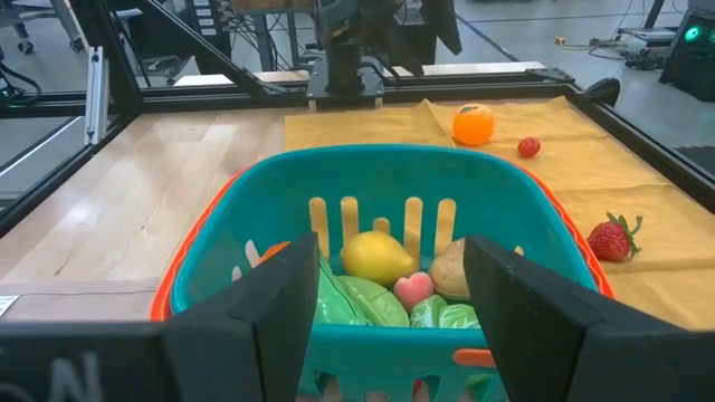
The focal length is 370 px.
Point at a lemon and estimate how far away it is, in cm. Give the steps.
Position in the image: (378, 261)
Edges: (345, 247), (415, 269)
Size in the image = √((415 − 345)² + (269 − 247)²) = 73 px
True size ≈ 5.6 cm
Depth = focal length × true size / size in the image = 370 × 5.6 / 73 = 28.4 cm
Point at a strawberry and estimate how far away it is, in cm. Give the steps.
Position in the image: (615, 247)
Edges: (613, 260), (615, 217)
Size in the image = √((615 − 613)² + (260 − 217)²) = 43 px
True size ≈ 3.8 cm
Depth = focal length × true size / size in the image = 370 × 3.8 / 43 = 32.7 cm
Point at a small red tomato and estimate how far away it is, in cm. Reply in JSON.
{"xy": [530, 145], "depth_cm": 43.8}
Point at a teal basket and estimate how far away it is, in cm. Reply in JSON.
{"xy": [378, 357], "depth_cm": 15.4}
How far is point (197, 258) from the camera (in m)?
0.203
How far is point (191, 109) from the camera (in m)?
0.583
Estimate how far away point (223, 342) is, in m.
0.051
